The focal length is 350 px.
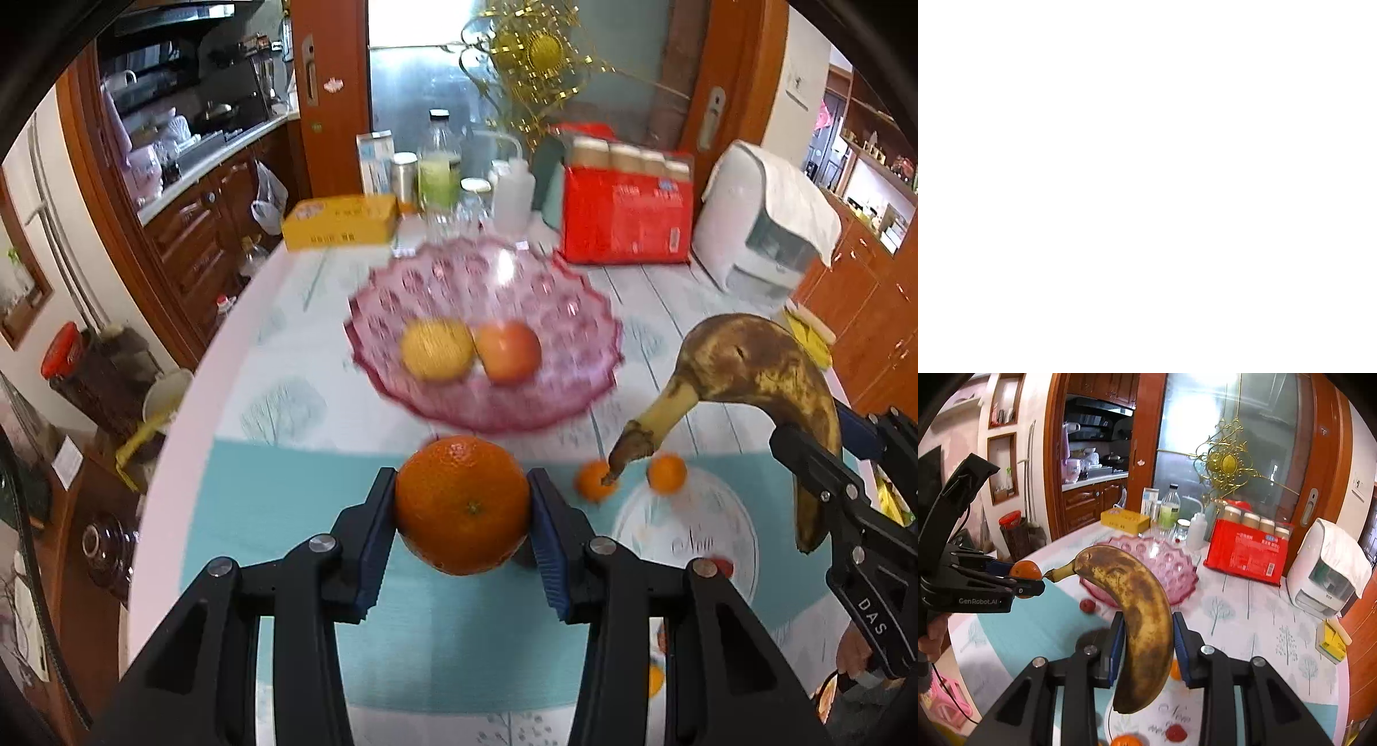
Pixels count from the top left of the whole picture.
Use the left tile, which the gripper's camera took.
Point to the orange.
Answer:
[462,506]

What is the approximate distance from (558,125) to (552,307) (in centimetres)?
30.0

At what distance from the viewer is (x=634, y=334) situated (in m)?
0.431

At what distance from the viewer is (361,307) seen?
1.129 feet

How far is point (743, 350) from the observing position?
9.2cm

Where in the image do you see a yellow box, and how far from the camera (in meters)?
[340, 222], 0.485 meters

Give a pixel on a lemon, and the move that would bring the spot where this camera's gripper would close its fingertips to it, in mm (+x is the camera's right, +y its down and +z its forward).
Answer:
(438, 348), offset (-17, -71, 183)

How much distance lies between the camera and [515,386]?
357mm

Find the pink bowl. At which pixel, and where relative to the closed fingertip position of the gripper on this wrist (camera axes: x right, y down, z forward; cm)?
(552,299), offset (11.4, -14.2, 27.2)

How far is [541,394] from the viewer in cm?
33.5

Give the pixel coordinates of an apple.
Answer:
(507, 351)

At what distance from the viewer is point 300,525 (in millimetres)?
274

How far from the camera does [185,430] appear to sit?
1.041 ft

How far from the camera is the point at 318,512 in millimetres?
283

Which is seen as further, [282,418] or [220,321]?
[220,321]

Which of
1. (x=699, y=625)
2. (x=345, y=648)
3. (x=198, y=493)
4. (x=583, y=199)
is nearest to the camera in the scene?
(x=699, y=625)

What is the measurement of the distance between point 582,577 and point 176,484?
0.395m

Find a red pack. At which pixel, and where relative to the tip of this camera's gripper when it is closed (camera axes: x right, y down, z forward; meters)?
(626,215), offset (0.260, -0.301, 0.320)

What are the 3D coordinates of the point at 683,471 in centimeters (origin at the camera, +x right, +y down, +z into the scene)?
(21.8, 7.9, 28.2)

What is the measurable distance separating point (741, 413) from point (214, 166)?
71.19 inches

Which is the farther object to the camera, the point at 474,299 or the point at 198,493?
the point at 474,299

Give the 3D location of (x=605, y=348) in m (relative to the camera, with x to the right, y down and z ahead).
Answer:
(0.149, -0.041, 0.329)

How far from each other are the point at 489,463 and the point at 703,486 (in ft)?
1.106
